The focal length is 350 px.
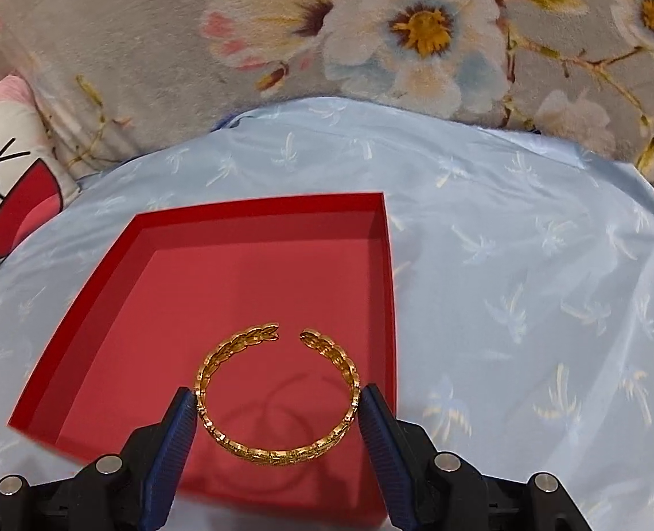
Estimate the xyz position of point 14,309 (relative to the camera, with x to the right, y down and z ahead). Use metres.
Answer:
(-0.381, 0.043, 0.309)

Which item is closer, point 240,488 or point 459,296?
point 240,488

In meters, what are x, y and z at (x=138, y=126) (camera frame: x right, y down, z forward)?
(-0.286, -0.230, 0.473)

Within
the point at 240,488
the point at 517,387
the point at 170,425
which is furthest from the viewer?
the point at 517,387

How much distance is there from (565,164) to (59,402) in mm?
551

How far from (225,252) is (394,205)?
170 mm

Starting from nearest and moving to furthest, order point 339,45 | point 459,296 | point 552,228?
point 459,296
point 552,228
point 339,45

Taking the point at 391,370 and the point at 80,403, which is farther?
the point at 80,403

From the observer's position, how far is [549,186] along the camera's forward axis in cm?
31.4

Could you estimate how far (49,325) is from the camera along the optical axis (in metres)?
0.284

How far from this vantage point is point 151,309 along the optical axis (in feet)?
0.933

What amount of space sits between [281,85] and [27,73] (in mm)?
492

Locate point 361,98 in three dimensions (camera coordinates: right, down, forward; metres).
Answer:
(0.049, -0.213, 0.417)

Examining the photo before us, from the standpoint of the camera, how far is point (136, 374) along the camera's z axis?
0.234 metres

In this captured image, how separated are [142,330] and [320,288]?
15.4cm

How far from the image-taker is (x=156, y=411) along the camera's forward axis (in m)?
0.209

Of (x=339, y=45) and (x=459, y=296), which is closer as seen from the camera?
(x=459, y=296)

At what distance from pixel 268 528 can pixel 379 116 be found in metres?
0.411

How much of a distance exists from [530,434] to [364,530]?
4.55 inches

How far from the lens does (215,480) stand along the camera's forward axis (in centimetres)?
17.3

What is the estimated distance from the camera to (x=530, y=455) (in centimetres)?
16.5

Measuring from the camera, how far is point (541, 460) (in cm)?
16.1

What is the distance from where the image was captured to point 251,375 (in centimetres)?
22.9
